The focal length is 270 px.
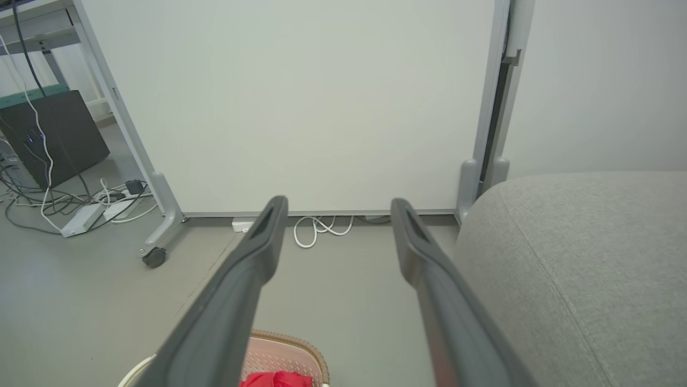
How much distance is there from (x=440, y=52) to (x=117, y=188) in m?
1.60

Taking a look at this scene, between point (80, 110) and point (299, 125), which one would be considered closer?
point (299, 125)

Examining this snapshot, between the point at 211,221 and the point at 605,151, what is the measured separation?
1228 mm

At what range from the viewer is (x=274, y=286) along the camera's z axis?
2.284 feet

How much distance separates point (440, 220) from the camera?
86.5 cm

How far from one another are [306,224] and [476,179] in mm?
550

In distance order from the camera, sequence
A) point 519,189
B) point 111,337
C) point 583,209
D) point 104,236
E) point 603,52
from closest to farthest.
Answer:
point 583,209, point 519,189, point 603,52, point 111,337, point 104,236

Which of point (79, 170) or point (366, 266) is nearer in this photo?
point (366, 266)

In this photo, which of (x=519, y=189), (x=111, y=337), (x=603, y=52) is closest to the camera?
(x=519, y=189)

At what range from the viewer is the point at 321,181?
30.85 inches

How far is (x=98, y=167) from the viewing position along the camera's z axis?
1.69 meters

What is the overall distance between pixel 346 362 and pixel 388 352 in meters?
0.09

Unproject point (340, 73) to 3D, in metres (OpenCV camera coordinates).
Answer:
(-0.003, -0.281, 0.619)

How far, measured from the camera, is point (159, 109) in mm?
721

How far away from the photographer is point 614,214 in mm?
284

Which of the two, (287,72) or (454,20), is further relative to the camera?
(287,72)

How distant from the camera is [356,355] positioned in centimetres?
52.9

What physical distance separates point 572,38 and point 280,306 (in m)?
0.88

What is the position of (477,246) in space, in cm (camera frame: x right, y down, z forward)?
(19.8, 8.0, 38.1)

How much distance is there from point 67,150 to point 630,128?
8.390 ft

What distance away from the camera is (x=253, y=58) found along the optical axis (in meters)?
0.62

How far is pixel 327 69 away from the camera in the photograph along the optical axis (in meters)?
0.62

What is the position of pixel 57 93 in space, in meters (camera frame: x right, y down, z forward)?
(-1.701, -0.591, 1.472)
